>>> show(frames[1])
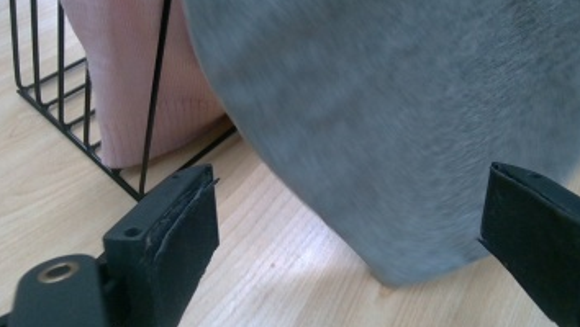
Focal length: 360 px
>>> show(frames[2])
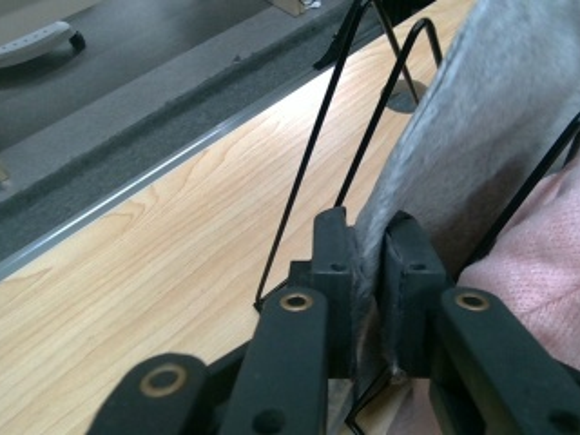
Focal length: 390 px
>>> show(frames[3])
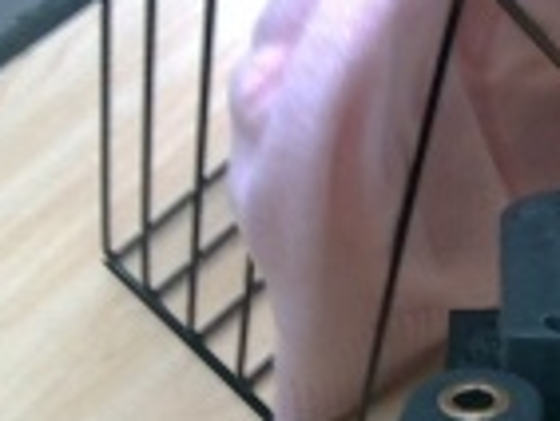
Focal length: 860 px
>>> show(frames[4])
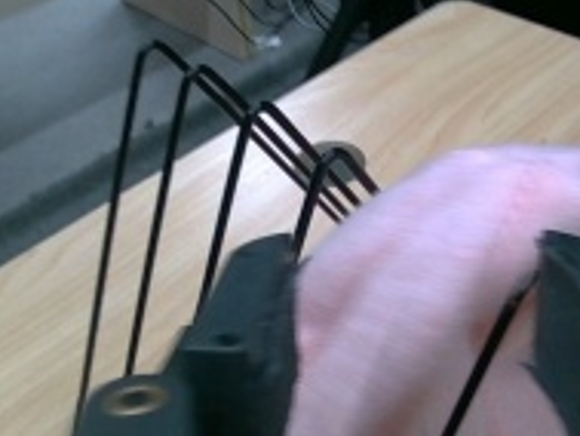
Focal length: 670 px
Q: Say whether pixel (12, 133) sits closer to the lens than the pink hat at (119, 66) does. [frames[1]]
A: no
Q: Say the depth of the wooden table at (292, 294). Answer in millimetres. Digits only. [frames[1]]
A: 206
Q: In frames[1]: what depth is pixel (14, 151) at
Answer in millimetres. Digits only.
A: 265
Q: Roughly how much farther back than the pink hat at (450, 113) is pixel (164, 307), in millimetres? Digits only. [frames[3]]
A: 145
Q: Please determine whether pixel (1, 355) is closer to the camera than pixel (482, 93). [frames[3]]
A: no
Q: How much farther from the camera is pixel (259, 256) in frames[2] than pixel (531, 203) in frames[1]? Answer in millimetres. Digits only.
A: 223
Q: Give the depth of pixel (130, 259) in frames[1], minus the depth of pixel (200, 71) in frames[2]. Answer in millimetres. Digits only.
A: -1318
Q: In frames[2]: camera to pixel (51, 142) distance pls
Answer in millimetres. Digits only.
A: 1271
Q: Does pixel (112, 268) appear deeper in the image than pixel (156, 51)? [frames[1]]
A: no
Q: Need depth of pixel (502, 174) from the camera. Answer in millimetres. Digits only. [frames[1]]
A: 81
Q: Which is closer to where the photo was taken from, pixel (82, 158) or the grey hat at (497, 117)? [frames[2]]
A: grey hat at (497, 117)
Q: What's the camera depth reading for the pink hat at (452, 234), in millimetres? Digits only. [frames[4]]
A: 132
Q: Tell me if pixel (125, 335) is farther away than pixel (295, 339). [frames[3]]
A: yes
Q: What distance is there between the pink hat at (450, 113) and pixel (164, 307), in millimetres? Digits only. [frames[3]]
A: 185
